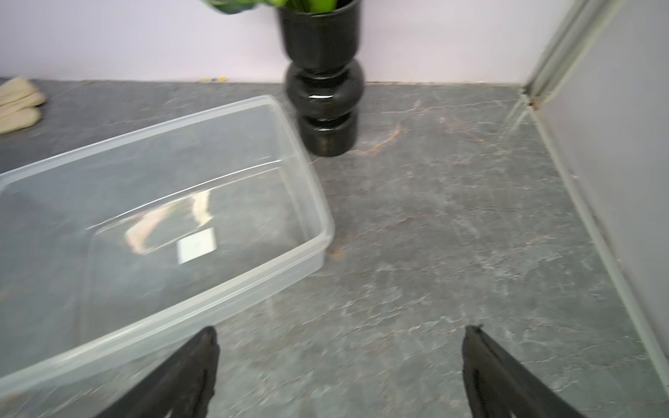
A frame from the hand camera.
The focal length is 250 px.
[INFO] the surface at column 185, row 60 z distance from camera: 43.8 centimetres
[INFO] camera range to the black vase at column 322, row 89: 28.3 centimetres
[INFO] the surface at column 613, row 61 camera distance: 31.9 centimetres
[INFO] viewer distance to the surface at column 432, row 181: 34.6 centimetres
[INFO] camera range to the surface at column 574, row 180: 34.4 centimetres
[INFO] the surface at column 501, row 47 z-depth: 39.6 centimetres
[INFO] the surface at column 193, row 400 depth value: 8.5 centimetres
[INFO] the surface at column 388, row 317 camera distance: 26.6 centimetres
